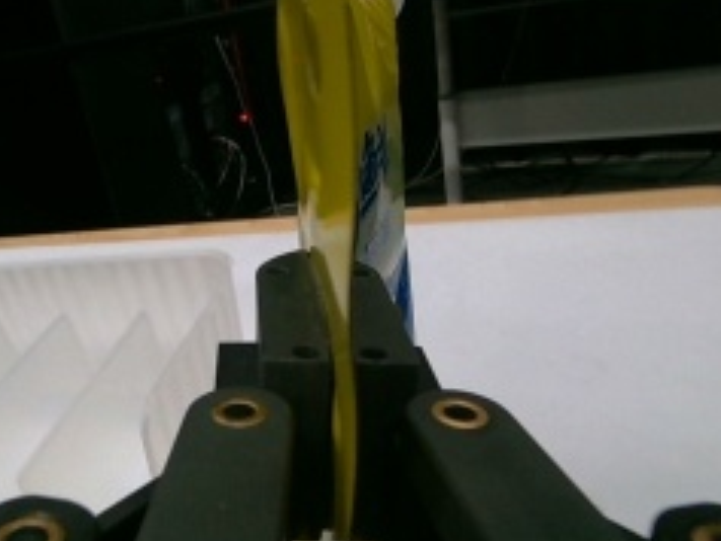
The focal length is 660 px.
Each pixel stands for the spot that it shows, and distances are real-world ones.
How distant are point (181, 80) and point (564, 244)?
165.0cm

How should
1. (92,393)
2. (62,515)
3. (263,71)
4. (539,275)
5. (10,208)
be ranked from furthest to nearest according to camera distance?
(263,71) → (10,208) → (539,275) → (92,393) → (62,515)

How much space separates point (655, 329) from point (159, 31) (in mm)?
1083

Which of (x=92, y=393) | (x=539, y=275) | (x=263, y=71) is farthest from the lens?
(x=263, y=71)

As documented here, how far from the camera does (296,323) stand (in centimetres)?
8.9

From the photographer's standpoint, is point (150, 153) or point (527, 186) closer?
point (150, 153)

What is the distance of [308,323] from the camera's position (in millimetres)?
89

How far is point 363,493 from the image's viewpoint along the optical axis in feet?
0.268

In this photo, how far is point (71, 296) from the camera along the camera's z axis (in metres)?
0.357

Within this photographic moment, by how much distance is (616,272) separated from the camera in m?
0.426

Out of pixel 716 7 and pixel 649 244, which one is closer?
pixel 649 244

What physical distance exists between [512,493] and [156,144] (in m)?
1.700

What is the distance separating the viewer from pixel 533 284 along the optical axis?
429 mm

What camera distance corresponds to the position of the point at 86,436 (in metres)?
0.291

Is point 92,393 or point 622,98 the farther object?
point 622,98

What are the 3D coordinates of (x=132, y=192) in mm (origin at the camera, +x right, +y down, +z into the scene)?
(-565, -193, 1578)

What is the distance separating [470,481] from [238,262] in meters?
0.467

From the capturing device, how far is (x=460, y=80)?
1.722 meters

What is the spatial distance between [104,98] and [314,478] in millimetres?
1539

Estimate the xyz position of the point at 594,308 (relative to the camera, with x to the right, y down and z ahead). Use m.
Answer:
(0.129, 0.022, 0.397)

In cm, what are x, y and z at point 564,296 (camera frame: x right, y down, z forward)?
(11.7, 1.6, 41.1)

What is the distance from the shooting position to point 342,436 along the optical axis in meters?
0.081

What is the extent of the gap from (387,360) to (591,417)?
0.269m
